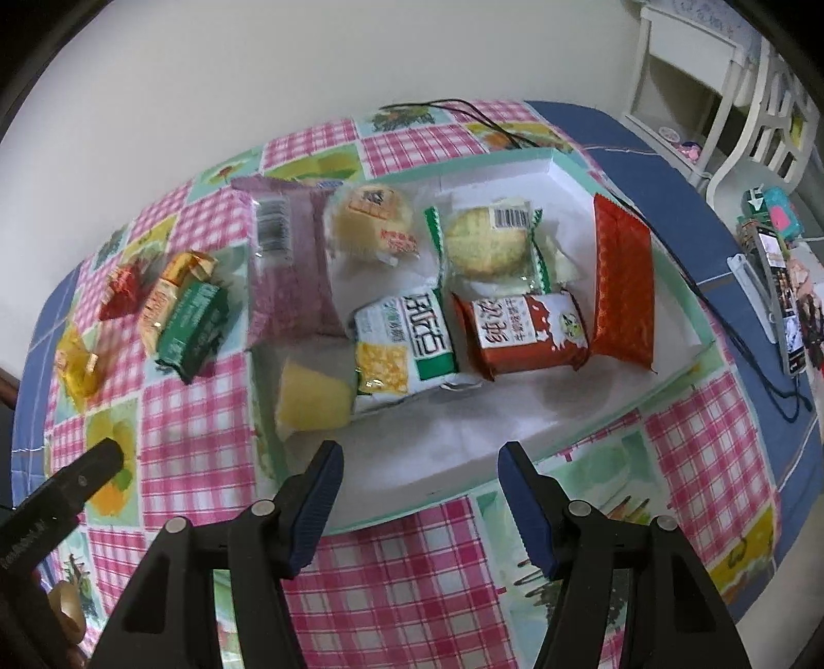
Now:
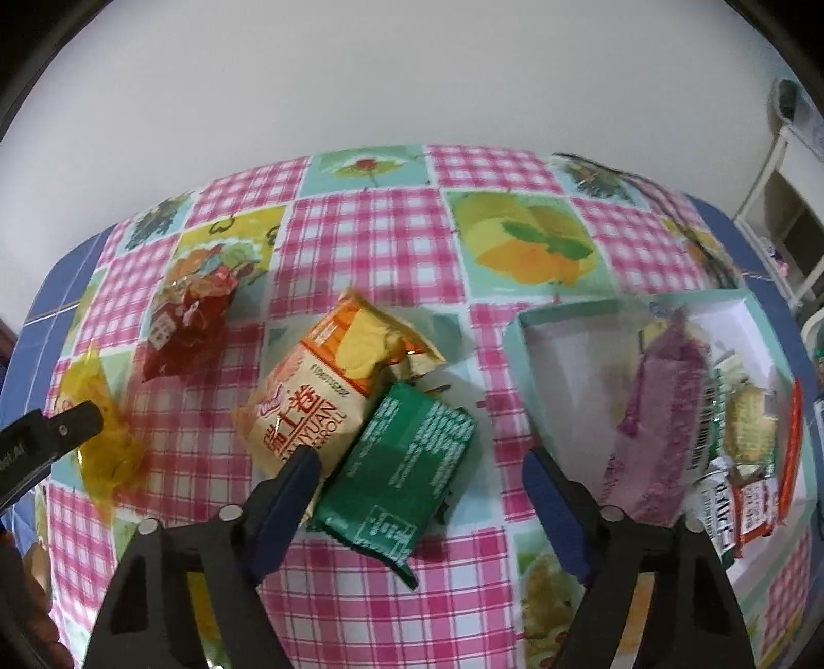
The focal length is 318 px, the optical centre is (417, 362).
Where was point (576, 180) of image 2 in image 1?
[377, 124]
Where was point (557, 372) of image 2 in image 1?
hidden
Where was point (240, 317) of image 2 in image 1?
[149, 281]
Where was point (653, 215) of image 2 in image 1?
[456, 124]
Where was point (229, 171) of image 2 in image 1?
[151, 200]
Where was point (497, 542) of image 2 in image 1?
[241, 360]
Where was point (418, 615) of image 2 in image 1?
[201, 414]
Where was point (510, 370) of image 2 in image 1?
hidden
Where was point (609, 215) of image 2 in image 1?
[395, 139]
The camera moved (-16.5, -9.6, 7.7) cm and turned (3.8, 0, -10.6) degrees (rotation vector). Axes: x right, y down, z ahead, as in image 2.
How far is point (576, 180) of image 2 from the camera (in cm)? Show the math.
Same point in image 1: (377, 124)
Lens distortion: too large to triangulate
Estimated depth ≈ 26.4 cm
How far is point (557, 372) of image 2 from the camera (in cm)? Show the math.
Same point in image 1: hidden, so can't triangulate
Estimated depth ≈ 16.7 cm
